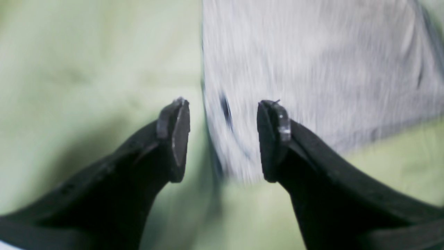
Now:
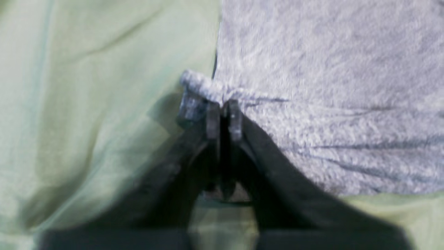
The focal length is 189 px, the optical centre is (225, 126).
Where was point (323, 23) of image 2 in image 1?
out of view
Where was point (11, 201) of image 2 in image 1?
[50, 34]
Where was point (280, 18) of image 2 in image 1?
out of view
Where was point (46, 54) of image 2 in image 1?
out of view
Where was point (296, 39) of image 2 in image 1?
out of view
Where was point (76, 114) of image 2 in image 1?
out of view
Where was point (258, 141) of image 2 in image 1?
on the gripper
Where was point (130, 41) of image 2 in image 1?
out of view
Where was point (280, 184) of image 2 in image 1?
on the gripper
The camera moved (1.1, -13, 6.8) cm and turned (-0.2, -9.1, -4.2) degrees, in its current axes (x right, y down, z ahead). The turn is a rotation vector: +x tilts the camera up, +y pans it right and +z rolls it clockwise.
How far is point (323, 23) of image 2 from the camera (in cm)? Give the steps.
Match in image 1: out of view, so can't triangulate
Estimated depth ~ 16.2 cm
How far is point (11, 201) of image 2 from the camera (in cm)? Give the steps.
Match in image 1: (50, 34)
Lens distortion: too large to triangulate
Estimated depth ~ 10.6 cm
